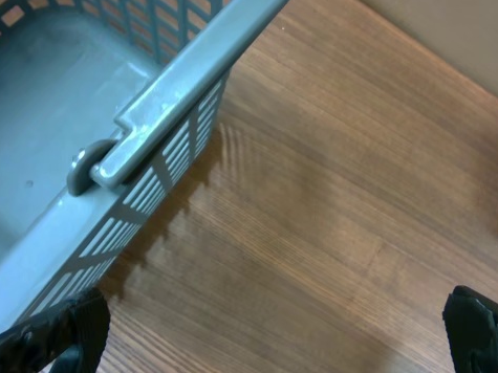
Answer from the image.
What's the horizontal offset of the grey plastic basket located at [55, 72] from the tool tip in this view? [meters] left: 0.238
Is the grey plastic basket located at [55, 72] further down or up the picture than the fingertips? up
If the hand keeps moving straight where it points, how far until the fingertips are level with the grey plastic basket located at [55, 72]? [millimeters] 304
